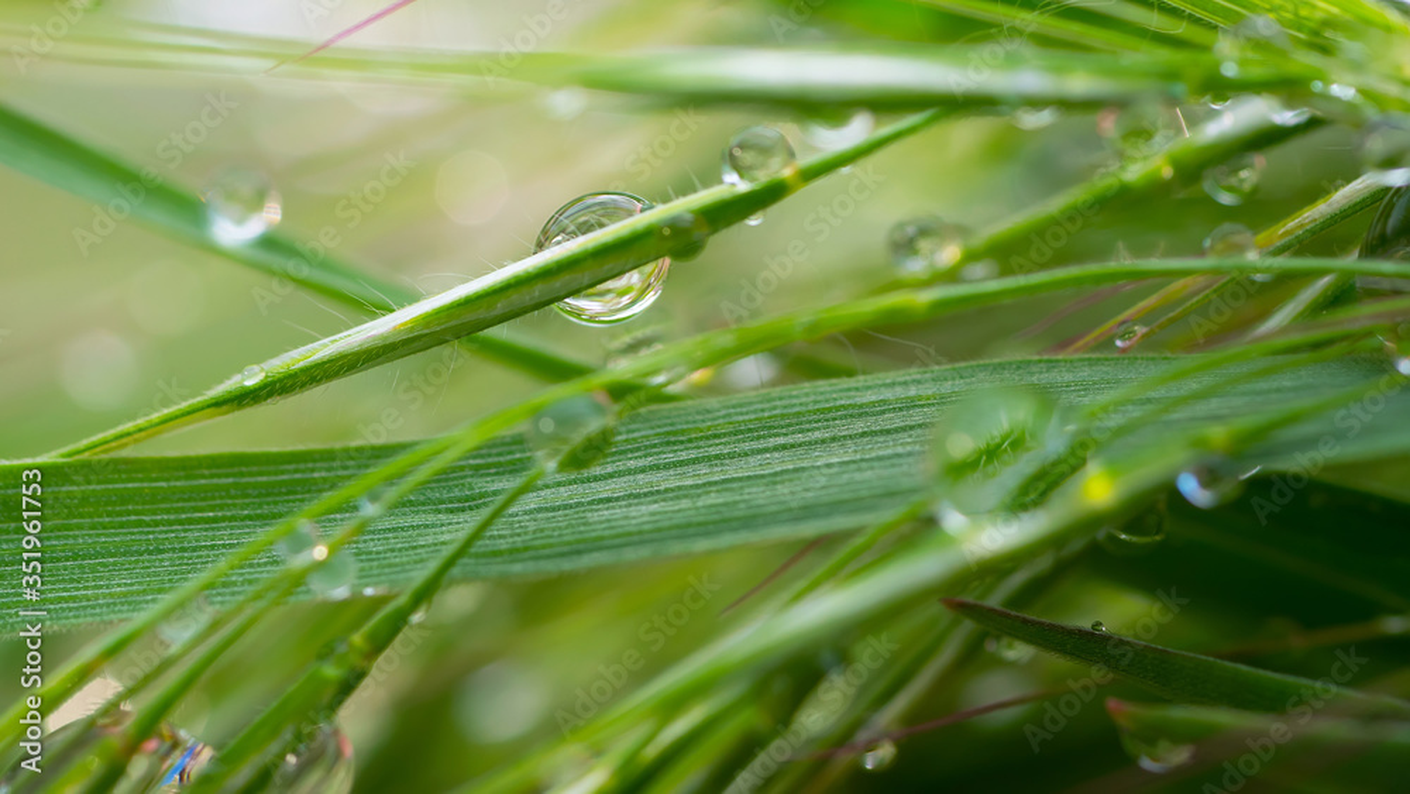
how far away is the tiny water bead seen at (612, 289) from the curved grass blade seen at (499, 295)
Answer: 0.3 inches
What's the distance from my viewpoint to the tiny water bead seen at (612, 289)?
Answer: 1.3 inches
